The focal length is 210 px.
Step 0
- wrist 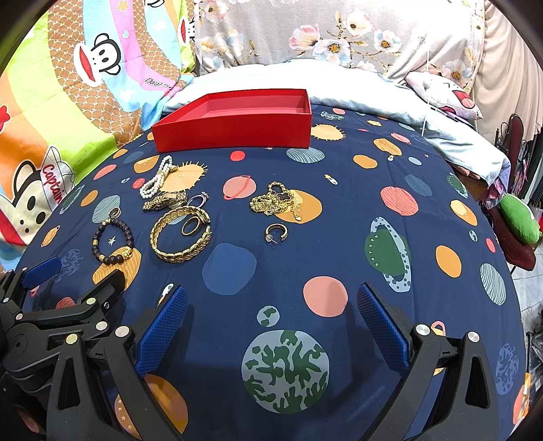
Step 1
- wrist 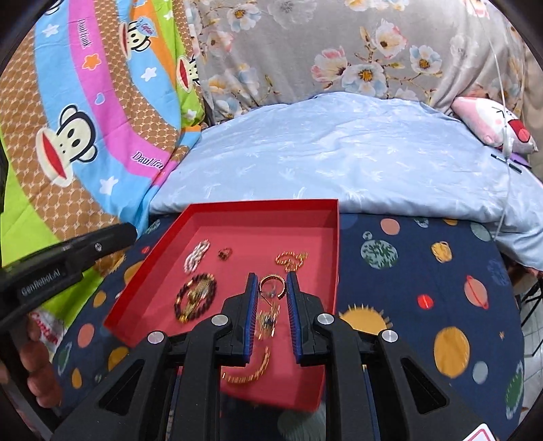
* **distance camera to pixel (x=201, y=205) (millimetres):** 330
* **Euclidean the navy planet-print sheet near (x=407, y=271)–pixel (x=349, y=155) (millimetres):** 280
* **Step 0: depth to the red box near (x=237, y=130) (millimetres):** 258
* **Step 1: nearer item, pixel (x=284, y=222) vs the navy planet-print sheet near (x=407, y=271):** navy planet-print sheet near (x=407, y=271)
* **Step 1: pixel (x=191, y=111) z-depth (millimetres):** 770
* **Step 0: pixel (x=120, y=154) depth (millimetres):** 325
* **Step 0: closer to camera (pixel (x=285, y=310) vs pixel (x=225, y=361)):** pixel (x=225, y=361)
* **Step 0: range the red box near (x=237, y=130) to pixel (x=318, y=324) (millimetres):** 248
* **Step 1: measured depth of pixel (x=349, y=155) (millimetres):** 403
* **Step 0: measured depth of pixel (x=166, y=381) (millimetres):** 90
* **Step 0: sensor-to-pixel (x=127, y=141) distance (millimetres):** 387
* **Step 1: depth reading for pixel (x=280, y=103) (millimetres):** 946
